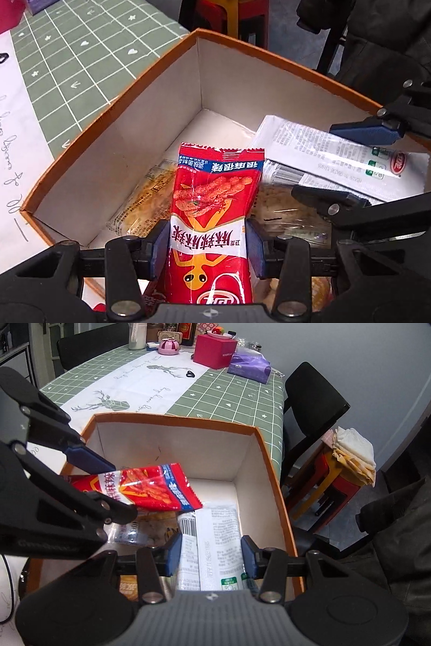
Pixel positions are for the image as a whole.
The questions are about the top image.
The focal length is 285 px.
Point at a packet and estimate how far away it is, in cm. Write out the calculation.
Location: (212, 209)
Endpoints: (170, 221), (245, 228)
Size in pixels = √((245 − 170)² + (228 − 221)²) = 75 px
Actual size ≈ 4.1 cm
Depth = focal length × actual size ÷ size in pixels = 285 × 4.1 ÷ 75 = 15.6 cm
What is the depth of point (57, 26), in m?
0.466
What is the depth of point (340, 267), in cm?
8.1
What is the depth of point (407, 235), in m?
0.105
